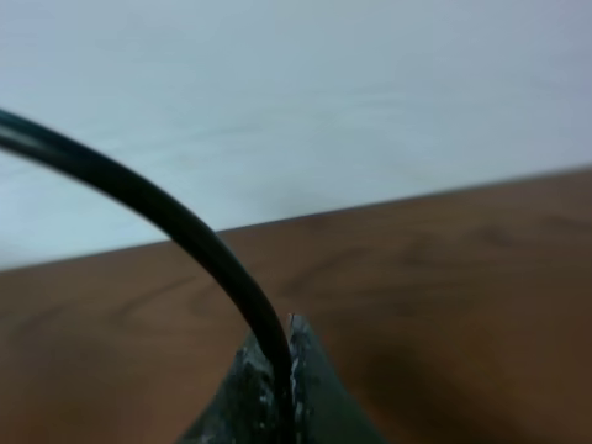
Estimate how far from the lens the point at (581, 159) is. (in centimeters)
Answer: Seen from the camera, the point at (581, 159) lies at a depth of 50.4 cm.
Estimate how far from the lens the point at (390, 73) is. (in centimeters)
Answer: Seen from the camera, the point at (390, 73) lies at a depth of 39.4 cm.
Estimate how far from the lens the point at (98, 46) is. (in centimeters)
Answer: Seen from the camera, the point at (98, 46) lies at a depth of 34.1 cm.
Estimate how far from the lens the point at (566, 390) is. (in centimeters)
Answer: Seen from the camera, the point at (566, 390) lies at a depth of 34.3 cm.
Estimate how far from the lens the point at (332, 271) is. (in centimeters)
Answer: Seen from the camera, the point at (332, 271) lies at a depth of 45.3 cm.
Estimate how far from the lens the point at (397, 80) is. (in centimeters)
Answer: Seen from the camera, the point at (397, 80) lies at a depth of 40.0 cm.
